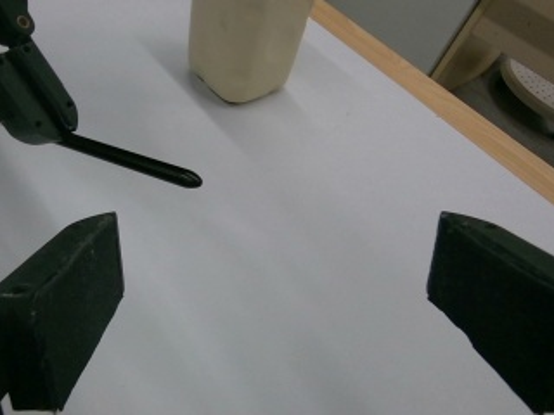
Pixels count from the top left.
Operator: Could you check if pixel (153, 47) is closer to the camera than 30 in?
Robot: yes
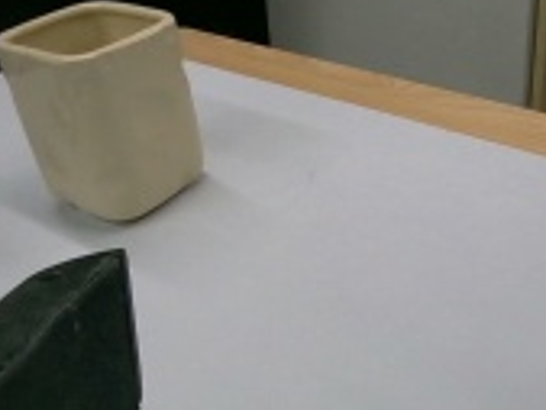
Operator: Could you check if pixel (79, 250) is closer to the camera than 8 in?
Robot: no
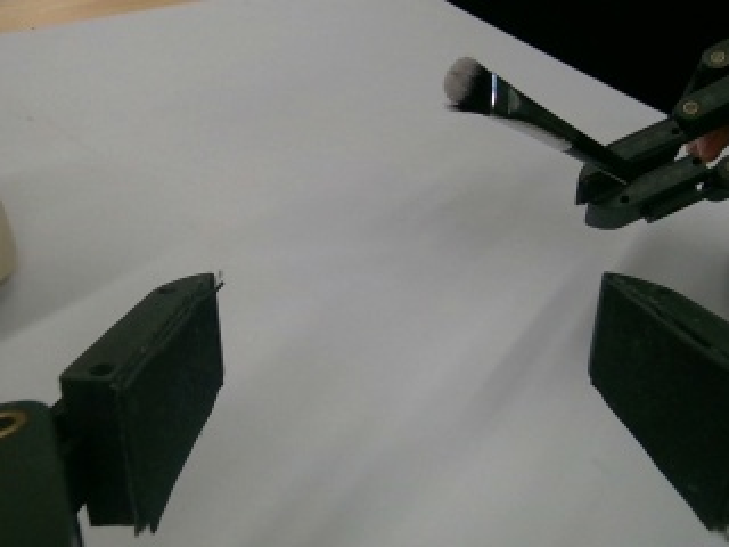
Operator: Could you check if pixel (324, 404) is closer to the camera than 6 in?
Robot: no
